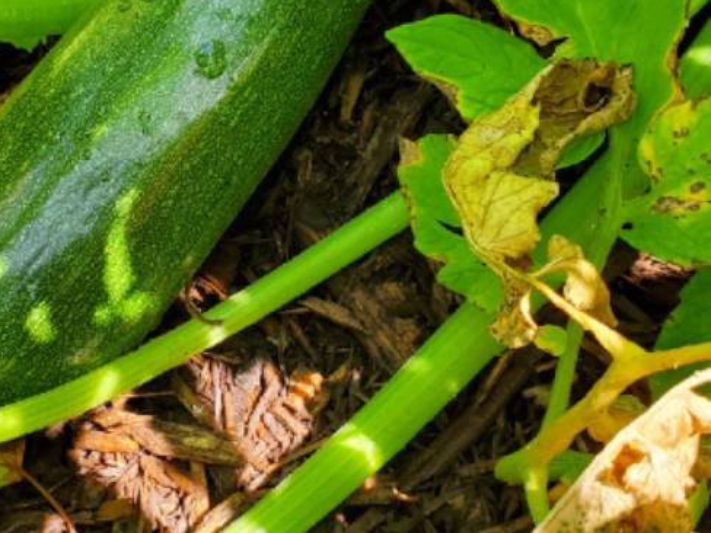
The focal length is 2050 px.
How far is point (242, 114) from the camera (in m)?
0.756
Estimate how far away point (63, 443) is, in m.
0.778
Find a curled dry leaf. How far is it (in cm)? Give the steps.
Position in the image: (526, 169)
Edges: (494, 332), (582, 58)
Size in pixels = √((582 − 494)² + (332 − 58)²) = 288 px
True size ≈ 8.9 cm
Distance from the camera = focal length × true size ÷ size in pixels = 2050 × 8.9 ÷ 288 = 63.4 cm
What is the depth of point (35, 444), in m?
0.778
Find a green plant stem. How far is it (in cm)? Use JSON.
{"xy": [169, 342], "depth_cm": 74.1}
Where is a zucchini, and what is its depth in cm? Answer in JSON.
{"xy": [177, 88], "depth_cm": 75.2}
